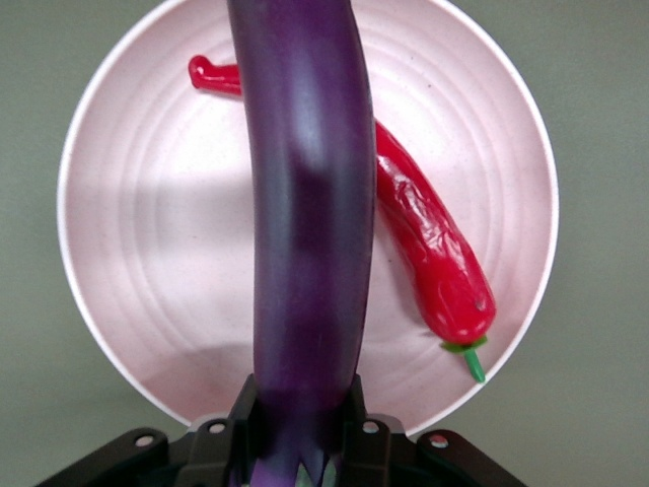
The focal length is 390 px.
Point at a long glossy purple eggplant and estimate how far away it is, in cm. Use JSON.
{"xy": [300, 60], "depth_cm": 9.1}
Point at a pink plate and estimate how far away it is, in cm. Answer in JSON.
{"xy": [156, 190], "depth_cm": 16.5}
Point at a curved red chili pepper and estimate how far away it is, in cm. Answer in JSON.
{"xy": [453, 294], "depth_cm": 15.7}
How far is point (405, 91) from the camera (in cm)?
16.4
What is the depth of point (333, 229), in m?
0.102
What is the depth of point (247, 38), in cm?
9.4
